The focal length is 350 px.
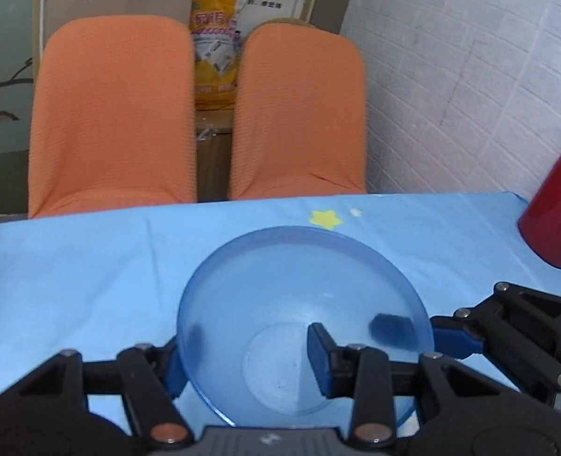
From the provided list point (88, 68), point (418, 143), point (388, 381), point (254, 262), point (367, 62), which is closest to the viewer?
point (388, 381)

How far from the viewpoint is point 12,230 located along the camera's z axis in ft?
0.953

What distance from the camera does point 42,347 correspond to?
215 mm

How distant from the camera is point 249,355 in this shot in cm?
14.9

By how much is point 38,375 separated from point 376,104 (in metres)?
1.152

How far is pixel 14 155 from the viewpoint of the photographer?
1052mm

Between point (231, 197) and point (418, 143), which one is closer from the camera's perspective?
point (231, 197)

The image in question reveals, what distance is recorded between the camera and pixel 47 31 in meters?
0.682

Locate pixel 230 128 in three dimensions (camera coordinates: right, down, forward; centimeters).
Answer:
(-14.7, -29.8, 100.8)

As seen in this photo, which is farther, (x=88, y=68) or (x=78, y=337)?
(x=88, y=68)

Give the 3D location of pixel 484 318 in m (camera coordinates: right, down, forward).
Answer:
(0.086, 0.037, 0.125)

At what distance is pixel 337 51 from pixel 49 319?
860mm

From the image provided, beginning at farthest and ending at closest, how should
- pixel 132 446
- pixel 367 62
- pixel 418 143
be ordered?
1. pixel 367 62
2. pixel 418 143
3. pixel 132 446

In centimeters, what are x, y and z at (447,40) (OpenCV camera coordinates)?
(44.5, -50.4, 75.4)

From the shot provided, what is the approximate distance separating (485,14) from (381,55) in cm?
42.0

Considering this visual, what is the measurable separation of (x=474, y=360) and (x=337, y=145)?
0.711 meters

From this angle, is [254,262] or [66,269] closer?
[254,262]

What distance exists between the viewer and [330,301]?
0.525 feet

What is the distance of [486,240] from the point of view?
478 mm

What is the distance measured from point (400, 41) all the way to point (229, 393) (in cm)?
108.5

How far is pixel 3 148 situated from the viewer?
39.99 inches

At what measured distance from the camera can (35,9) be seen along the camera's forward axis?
28.34 inches

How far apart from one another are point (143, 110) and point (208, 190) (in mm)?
479
